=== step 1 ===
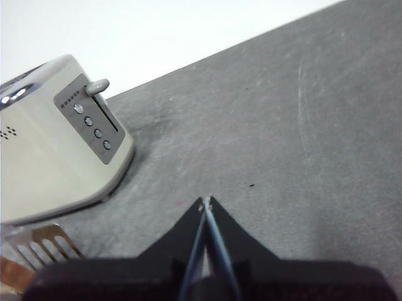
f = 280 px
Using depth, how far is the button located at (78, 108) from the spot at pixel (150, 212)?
Approx. 165 millimetres.
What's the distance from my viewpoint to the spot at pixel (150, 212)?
Approx. 345 millimetres.
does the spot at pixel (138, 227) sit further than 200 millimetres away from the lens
Yes.
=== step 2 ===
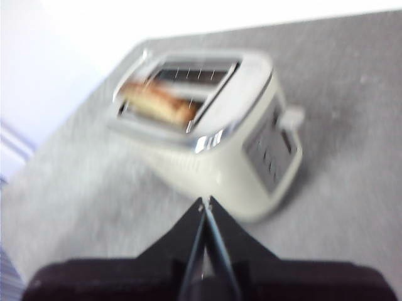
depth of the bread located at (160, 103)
Approx. 339 millimetres.
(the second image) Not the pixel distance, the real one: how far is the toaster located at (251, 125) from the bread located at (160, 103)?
Approx. 113 millimetres.
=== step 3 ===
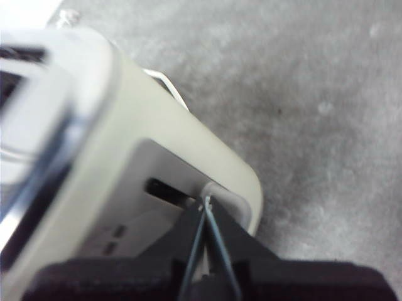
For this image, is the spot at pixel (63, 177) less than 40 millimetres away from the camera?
No.
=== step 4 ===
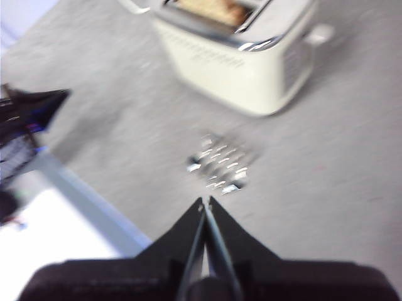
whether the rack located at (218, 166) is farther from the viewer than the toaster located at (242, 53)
Yes.
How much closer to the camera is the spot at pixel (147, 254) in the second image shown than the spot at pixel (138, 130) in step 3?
33 millimetres.
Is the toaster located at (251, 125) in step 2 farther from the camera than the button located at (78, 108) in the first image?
No.
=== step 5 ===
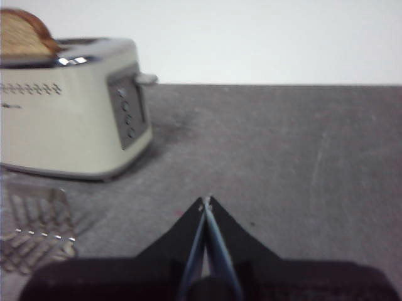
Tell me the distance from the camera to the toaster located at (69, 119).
Approx. 355 millimetres.
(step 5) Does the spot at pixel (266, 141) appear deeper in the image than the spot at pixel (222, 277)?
Yes.
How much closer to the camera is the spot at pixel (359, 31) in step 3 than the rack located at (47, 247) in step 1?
81 millimetres.
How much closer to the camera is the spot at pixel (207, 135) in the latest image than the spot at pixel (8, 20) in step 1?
210 millimetres.
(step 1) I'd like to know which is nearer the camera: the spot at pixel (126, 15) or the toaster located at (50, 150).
The toaster located at (50, 150).
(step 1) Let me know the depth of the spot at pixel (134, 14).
Approx. 709 millimetres.
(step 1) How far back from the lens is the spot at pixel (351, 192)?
Approx. 251 millimetres.
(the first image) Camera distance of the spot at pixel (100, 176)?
Approx. 385 millimetres.
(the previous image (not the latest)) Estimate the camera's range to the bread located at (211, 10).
Approx. 394 millimetres.
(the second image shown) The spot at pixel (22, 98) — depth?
Approx. 1193 millimetres.
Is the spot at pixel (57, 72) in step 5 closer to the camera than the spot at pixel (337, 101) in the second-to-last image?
Yes.
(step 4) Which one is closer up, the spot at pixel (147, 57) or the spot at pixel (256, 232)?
The spot at pixel (256, 232).
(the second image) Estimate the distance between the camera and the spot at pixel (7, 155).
Approx. 1254 millimetres.
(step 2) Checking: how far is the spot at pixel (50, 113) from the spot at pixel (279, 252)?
Approx. 1230 millimetres.
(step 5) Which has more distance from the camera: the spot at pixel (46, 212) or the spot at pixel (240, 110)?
The spot at pixel (240, 110).
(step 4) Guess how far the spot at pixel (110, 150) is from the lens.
Approx. 573 millimetres.
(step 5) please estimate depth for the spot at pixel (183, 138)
Approx. 524 millimetres.
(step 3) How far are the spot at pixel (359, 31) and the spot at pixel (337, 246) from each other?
Approx. 193 millimetres.
